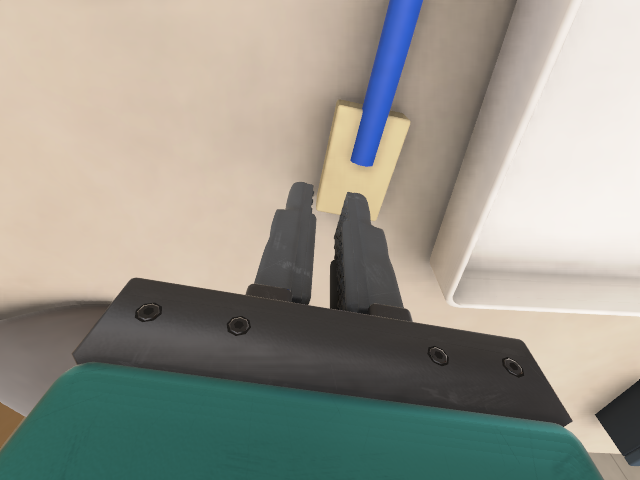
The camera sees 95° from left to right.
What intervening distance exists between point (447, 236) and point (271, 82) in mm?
160

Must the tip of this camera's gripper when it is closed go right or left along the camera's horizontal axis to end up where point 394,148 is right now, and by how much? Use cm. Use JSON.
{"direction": "right", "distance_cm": 4.3}

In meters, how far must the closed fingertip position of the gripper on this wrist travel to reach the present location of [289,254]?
0.061

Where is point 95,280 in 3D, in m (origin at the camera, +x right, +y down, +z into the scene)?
(-0.217, 0.039, 0.285)

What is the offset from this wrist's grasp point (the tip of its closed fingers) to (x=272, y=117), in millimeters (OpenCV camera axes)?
(-33, -65, 40)

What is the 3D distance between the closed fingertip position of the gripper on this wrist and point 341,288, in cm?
5.1

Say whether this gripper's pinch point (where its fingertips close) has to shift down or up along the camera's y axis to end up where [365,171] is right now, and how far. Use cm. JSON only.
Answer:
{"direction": "up", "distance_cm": 2.9}

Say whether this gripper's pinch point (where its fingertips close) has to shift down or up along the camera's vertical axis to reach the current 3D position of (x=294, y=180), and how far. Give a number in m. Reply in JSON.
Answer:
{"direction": "up", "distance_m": 0.029}

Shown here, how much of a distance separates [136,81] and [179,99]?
0.085 feet

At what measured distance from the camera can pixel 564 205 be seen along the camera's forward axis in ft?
0.718

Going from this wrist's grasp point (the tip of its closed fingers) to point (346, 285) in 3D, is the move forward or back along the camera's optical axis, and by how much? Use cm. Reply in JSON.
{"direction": "back", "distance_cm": 5.9}

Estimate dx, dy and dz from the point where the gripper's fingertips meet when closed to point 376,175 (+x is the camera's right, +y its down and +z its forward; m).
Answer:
(0.034, -0.027, 0.037)

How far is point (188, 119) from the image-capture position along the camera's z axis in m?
0.195

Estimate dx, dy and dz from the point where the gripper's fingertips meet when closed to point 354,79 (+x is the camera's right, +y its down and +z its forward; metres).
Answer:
(0.018, -0.082, 0.026)

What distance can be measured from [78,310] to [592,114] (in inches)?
17.57

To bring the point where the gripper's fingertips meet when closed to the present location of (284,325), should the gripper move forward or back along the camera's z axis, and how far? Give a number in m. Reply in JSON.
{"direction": "back", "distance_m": 0.090}

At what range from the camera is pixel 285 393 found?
0.051m

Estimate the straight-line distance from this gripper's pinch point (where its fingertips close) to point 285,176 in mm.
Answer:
77

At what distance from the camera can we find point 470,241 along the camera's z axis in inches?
7.34

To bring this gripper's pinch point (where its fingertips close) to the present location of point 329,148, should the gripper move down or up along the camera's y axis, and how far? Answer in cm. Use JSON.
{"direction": "up", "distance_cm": 4.2}
